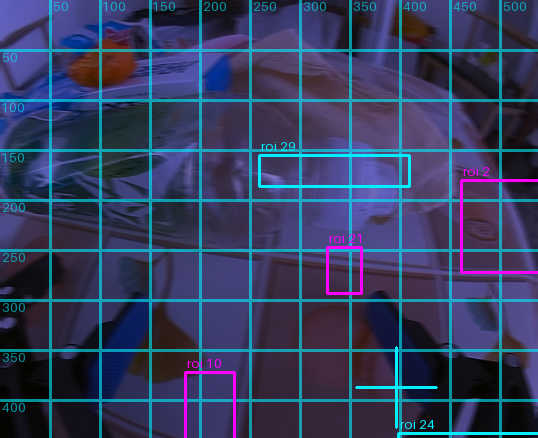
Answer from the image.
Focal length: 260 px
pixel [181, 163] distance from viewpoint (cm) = 9.2
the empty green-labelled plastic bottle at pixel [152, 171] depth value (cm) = 9.3
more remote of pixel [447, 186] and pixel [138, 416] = pixel [447, 186]
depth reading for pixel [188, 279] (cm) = 13.6
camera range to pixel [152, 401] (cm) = 9.4
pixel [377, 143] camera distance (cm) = 12.2
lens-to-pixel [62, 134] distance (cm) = 9.7
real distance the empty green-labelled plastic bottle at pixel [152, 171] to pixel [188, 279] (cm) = 6.7
